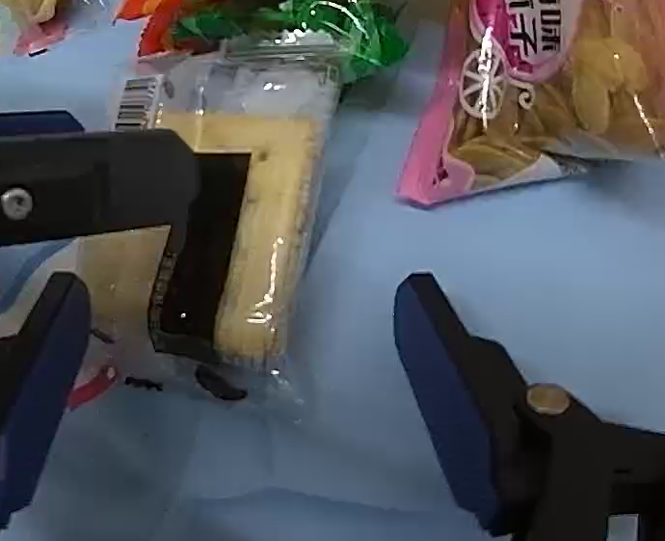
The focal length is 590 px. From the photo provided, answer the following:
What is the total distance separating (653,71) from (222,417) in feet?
0.381

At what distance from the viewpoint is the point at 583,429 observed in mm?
79

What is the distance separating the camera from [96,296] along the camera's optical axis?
0.135m

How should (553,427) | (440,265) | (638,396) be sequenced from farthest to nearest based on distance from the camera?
(440,265), (638,396), (553,427)

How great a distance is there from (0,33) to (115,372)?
189 mm

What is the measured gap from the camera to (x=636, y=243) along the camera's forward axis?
129 mm

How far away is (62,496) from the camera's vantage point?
0.127 metres

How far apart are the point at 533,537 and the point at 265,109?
0.347 feet

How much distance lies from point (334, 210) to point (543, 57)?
0.208ft

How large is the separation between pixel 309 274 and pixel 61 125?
0.086m

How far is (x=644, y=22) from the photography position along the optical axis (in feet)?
0.338

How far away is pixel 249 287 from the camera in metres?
0.123

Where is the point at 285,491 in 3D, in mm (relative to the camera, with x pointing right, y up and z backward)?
(-8, -48, -121)

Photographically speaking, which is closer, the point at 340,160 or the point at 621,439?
the point at 621,439

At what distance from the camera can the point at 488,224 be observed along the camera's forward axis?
140mm

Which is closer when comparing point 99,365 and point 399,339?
point 399,339

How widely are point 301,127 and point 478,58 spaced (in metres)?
0.044

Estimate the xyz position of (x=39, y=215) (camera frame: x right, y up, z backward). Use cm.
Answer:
(-4.6, 0.7, -8.6)

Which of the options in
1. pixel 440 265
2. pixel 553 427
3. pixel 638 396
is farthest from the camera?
pixel 440 265

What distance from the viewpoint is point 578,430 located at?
7.9 cm

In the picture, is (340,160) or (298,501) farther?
(340,160)

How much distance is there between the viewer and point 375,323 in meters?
0.135

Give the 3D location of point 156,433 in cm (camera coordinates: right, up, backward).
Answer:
(-3.9, -3.9, -13.1)
